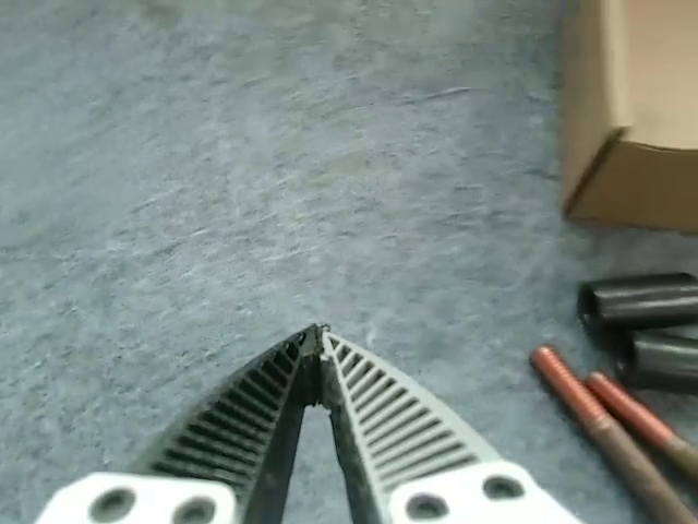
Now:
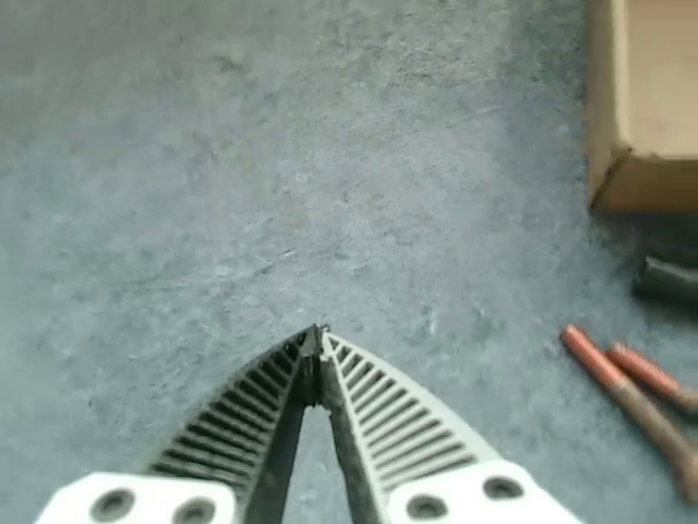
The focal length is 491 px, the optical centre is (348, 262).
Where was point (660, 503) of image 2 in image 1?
out of view
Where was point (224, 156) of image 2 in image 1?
[133, 111]
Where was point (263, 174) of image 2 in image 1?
[180, 136]
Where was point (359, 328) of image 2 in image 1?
[278, 332]
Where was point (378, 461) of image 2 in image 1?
on the gripper
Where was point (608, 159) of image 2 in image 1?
[595, 146]
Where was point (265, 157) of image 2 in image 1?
[185, 117]
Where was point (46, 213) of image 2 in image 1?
out of view
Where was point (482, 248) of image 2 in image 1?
[437, 245]
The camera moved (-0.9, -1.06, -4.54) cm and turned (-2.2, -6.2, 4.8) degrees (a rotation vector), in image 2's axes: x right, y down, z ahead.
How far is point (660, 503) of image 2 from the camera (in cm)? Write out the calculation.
Same point in image 1: out of view, so can't triangulate
Depth ≈ 17.8 cm
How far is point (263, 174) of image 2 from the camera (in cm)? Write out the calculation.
Same point in image 1: (180, 136)
Lens distortion: small
Without the rotation = (180, 136) rotated by (2.2, 6.2, -4.8) degrees = (226, 132)
Disparity in y = 132 - 174 = -42 px
Pixels from centre = 132 - 262 = -130 px
Depth = (focal length * move down - pixels from centre * move ahead) / disparity = (491 * (-1.06) - (-130) * (-4.54)) / (-42) = (-520.46 - 590.2) / (-42) = -1110.66 / (-42) = 26.4 cm
